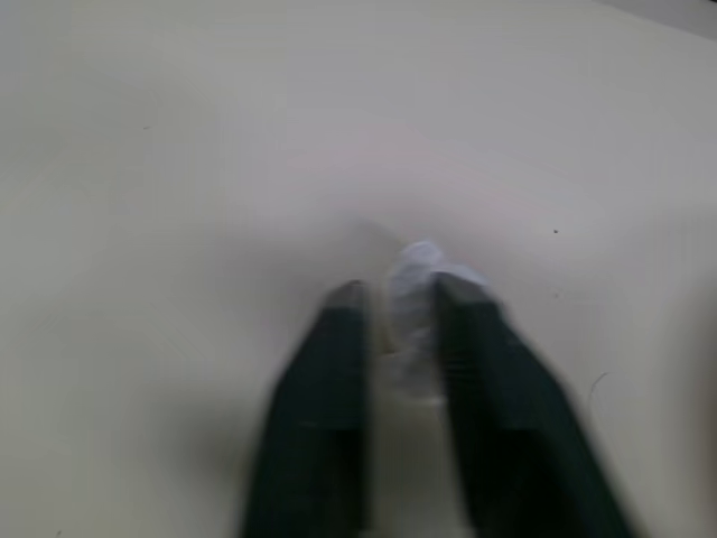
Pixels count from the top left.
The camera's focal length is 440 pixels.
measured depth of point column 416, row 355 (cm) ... 10
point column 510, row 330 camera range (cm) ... 8
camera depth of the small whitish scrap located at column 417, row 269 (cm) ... 10
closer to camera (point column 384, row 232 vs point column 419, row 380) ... point column 419, row 380
